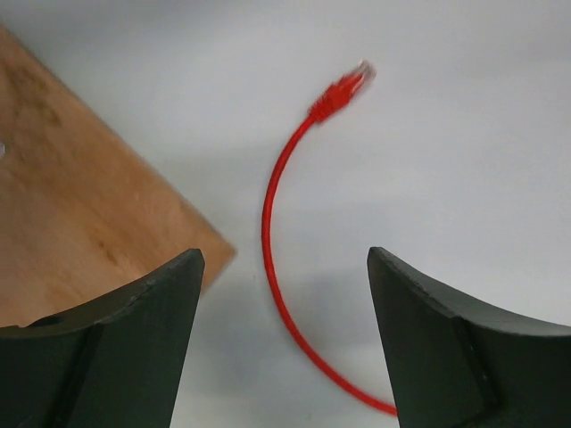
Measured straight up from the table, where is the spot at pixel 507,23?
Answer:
Approximately 0.0 cm
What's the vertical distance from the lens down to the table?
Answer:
Approximately 20.9 cm
